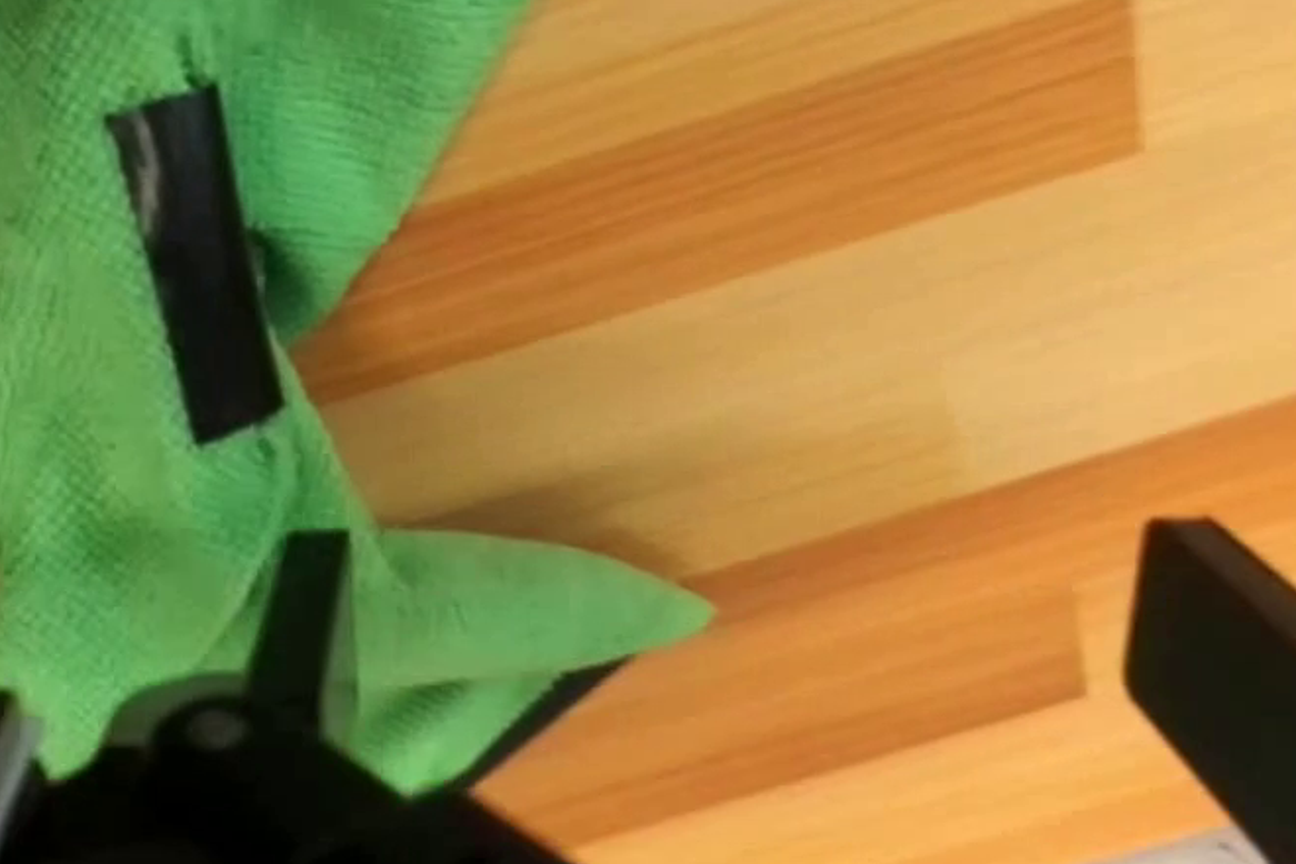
The real-world length of the black strip seen at [169, 136] comes to approximately 5 centimetres.
The depth of the black strip seen at [169, 136] is 21 centimetres.
